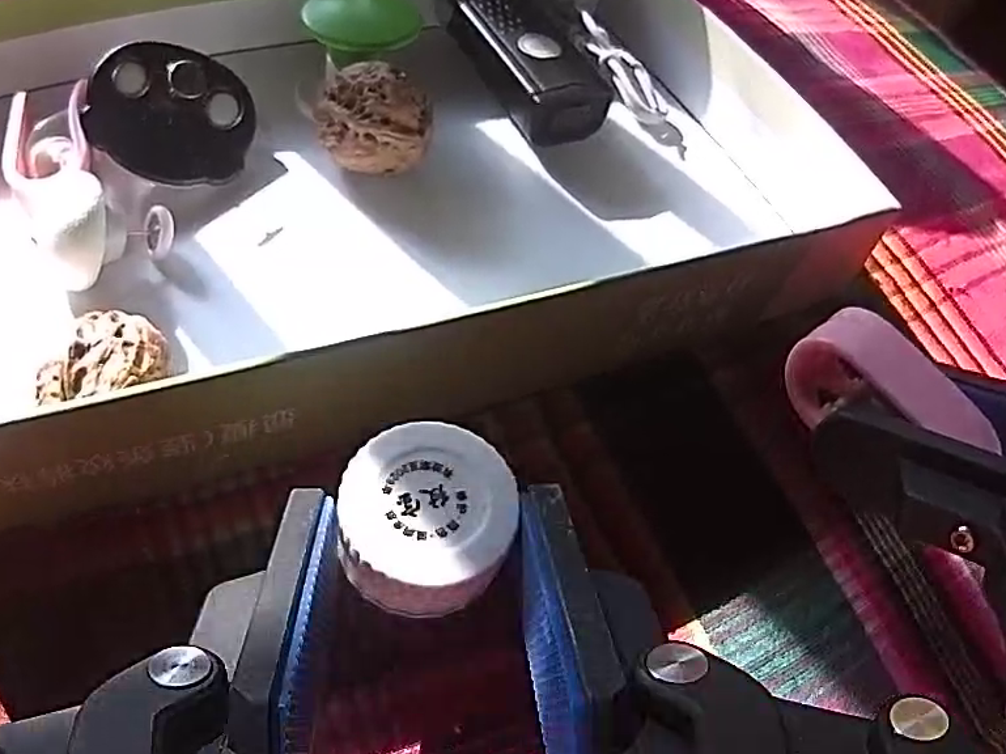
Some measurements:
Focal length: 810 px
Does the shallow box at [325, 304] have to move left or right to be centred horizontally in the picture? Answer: Right
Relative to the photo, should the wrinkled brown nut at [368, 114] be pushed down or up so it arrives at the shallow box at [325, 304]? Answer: Down
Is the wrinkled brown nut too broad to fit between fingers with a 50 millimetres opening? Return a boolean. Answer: False
